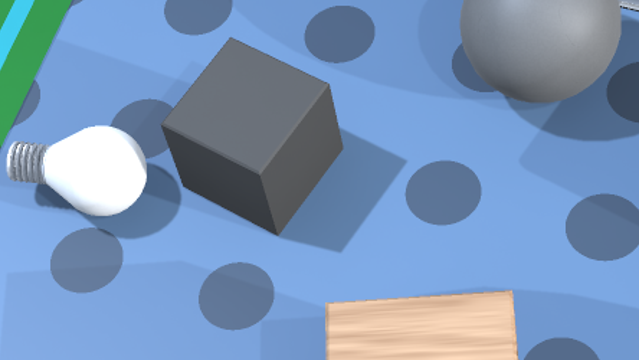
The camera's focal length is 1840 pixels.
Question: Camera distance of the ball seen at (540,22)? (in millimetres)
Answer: 584 millimeters.

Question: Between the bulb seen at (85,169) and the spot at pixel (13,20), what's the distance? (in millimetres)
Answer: 992 millimeters.

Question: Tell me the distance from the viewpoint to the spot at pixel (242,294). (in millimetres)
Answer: 600 millimeters.

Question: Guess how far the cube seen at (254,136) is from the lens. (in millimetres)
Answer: 585 millimeters.

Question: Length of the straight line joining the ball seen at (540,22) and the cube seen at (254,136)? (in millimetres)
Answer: 97 millimeters.

